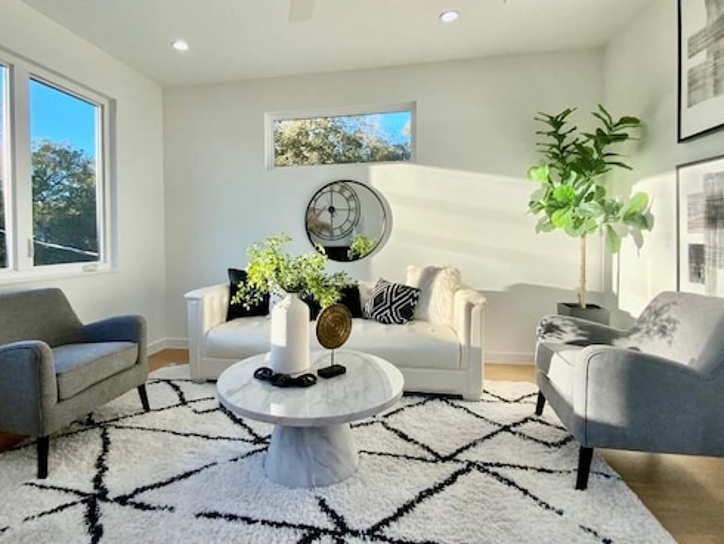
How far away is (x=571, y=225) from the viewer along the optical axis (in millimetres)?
2957

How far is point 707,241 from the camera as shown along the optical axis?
238 cm

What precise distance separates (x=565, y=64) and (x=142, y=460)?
13.5 ft

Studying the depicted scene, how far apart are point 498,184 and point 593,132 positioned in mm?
852

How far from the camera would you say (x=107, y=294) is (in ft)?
10.7

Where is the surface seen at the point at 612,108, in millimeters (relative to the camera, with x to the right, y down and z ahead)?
(1982, -1316, 3359)

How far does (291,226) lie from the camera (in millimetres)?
3838

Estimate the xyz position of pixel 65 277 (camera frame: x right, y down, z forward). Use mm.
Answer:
(-2152, 33, 2840)

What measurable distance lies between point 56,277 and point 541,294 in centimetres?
379

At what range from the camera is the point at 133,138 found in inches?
139

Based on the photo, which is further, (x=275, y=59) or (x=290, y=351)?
(x=275, y=59)

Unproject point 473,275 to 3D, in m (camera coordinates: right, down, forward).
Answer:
(0.96, 0.02, 3.72)

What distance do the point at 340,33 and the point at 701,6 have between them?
2.14 meters

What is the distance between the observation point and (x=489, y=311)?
3.75 metres

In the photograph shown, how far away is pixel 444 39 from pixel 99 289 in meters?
3.37

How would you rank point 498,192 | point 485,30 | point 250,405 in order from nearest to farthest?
point 250,405 < point 485,30 < point 498,192

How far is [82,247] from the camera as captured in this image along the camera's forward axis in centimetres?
312

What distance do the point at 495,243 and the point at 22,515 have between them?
3455mm

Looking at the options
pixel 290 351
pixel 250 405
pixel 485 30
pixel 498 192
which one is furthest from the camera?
pixel 498 192

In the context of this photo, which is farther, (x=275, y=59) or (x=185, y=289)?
(x=185, y=289)

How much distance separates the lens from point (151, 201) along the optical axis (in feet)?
12.5

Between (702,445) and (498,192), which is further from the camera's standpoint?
(498,192)

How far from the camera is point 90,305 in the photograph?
3096mm
